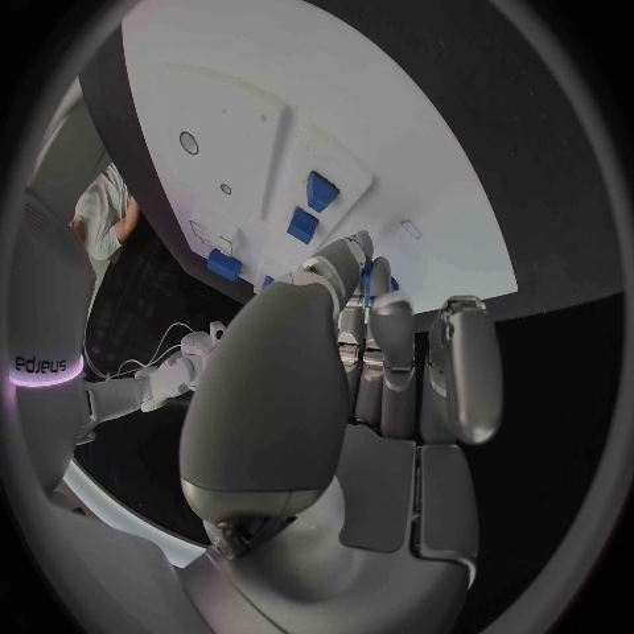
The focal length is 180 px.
greater camera distance (the spot at (173, 190), the spot at (411, 234)) = the spot at (173, 190)
measured depth of the spot at (402, 264) = 16.5cm
how much farther the spot at (176, 230) is than the spot at (171, 214) = 4.6cm
range the spot at (173, 190) to the spot at (402, 264) = 29.0cm
the spot at (171, 214) to the spot at (325, 176) straight line = 33.2cm
the spot at (325, 176) camera depth = 10.7cm
camera range to the spot at (229, 239) = 19.9cm
Distance (the spot at (229, 239), the spot at (176, 230)) = 23.1cm
